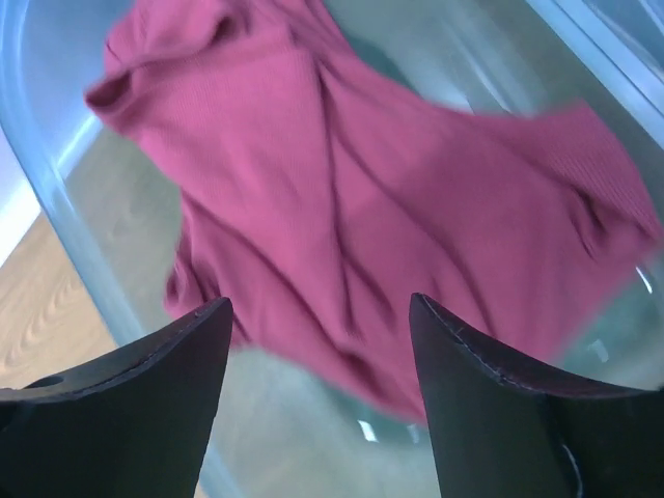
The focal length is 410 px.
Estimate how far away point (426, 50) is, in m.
0.211
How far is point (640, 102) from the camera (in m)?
0.183
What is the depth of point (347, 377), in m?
0.228
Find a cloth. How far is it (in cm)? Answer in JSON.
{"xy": [342, 194], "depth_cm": 22.8}
